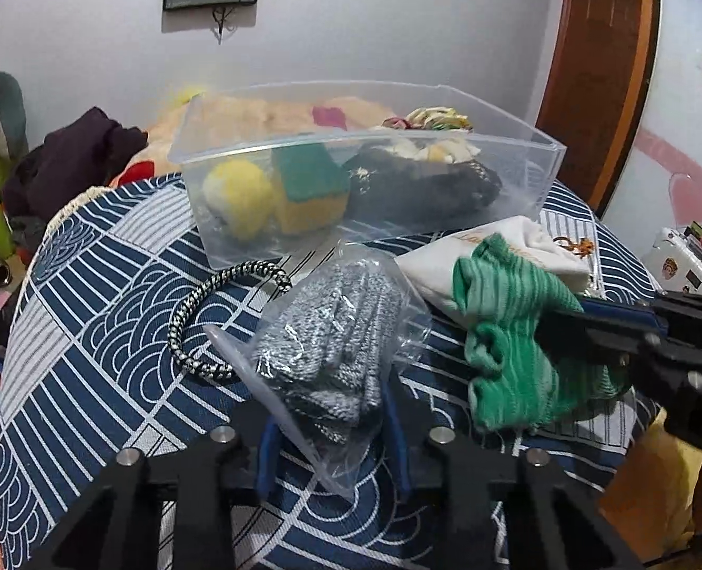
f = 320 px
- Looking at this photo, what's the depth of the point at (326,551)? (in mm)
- The depth is 82 mm.
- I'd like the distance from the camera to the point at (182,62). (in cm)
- Depth: 102.1 cm.
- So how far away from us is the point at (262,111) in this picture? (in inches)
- About 10.0 in.
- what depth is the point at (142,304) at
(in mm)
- Roughly 152 mm.
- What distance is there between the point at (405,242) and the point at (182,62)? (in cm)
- The distance is about 146.6 cm.
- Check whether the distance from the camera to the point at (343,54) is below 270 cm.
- Yes.
